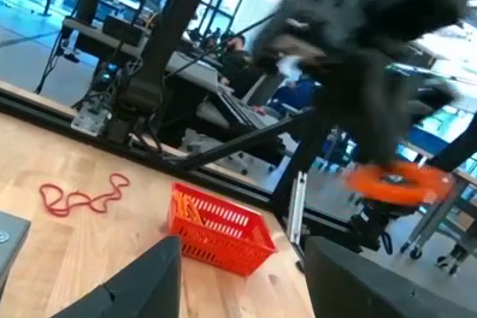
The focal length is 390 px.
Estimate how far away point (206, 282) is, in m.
0.491
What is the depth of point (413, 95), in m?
0.298
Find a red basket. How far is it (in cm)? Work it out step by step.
Pixel: (228, 242)
Endpoints: (168, 214), (272, 253)
Apparent size = sqrt((272 - 168)^2 + (253 - 214)^2) = 111 px
Real size: about 14.7 cm
Depth = focal length * real size / apparent size = 390 * 14.7 / 111 = 51.6 cm
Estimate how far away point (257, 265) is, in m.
0.533
